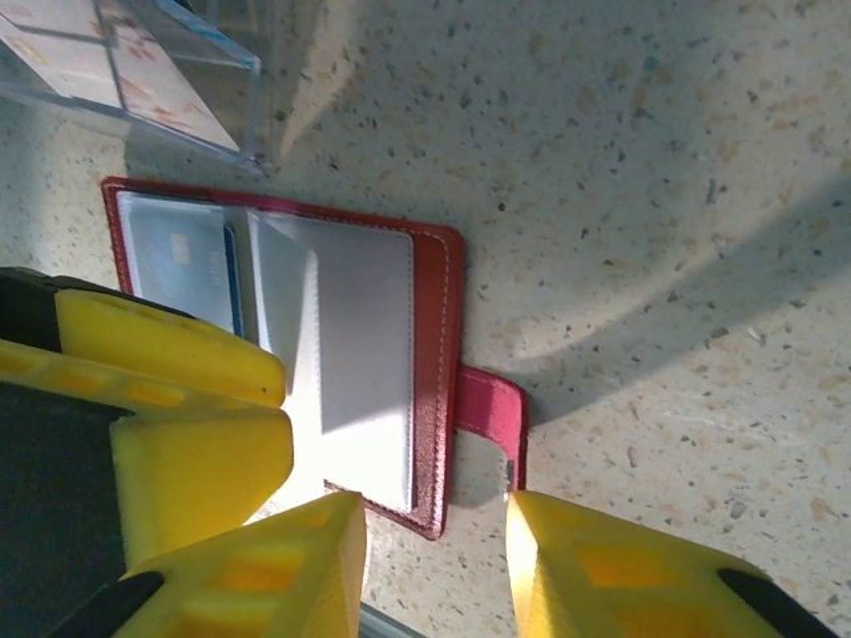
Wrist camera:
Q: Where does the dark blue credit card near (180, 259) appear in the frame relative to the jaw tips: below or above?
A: In the frame, the dark blue credit card near (180, 259) is above the jaw tips.
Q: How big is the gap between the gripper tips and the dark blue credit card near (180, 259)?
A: My estimate: 14.2 cm.
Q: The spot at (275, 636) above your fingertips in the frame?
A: No.
